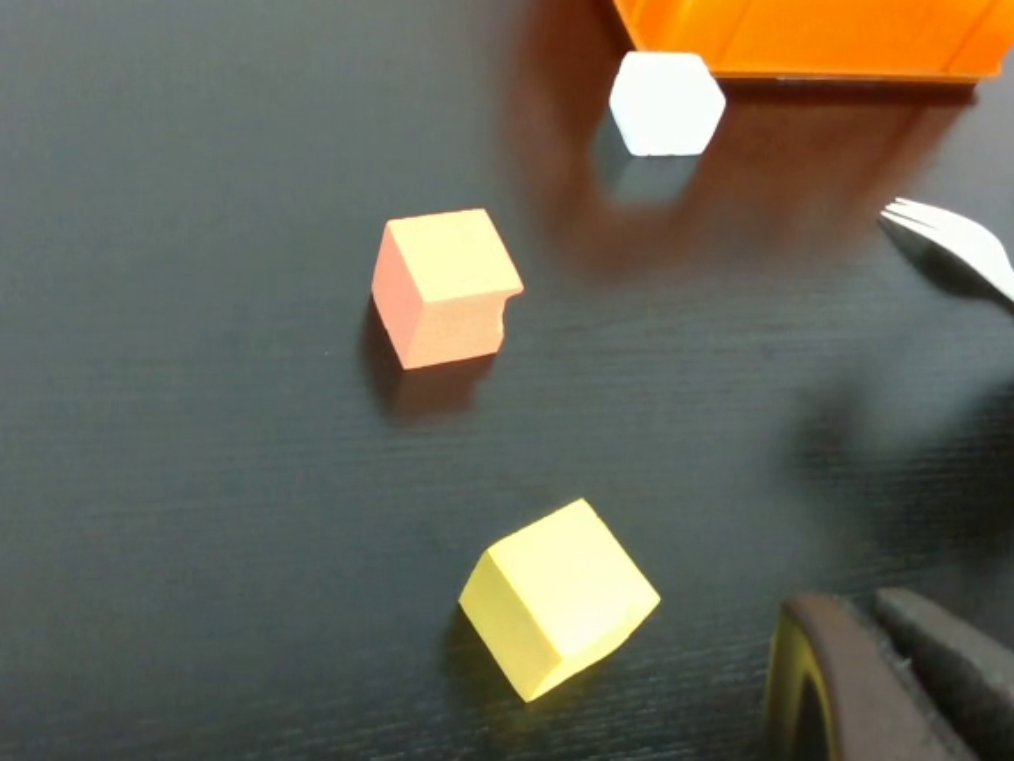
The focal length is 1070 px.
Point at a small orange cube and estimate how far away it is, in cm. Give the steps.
Pixel: (445, 278)
Opposite edges: (433, 214), (460, 359)
Apparent size = √((460 - 433)² + (359 - 214)²) = 147 px
True size ≈ 5.1 cm
Distance from the camera = focal length · true size / apparent size = 1070 · 5.1 / 147 = 37.1 cm
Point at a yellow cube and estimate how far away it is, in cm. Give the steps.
Pixel: (556, 593)
Opposite edges: (486, 642), (623, 551)
Apparent size = √((623 - 486)² + (642 - 551)²) = 164 px
True size ≈ 4.9 cm
Distance from the camera = focal length · true size / apparent size = 1070 · 4.9 / 164 = 32.0 cm
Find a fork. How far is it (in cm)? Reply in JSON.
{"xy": [949, 230], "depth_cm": 47.9}
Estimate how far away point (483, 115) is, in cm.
46.6
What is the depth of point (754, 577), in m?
0.35
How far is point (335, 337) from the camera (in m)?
0.38
